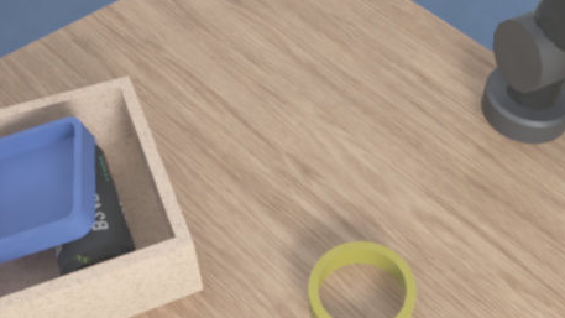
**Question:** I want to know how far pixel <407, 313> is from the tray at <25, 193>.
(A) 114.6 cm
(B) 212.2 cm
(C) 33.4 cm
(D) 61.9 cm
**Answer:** C

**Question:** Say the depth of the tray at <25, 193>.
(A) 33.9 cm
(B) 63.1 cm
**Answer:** B

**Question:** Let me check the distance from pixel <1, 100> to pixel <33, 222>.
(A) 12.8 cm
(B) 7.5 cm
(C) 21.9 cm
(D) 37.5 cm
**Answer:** C

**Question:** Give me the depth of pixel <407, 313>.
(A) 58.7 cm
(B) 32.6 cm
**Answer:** A

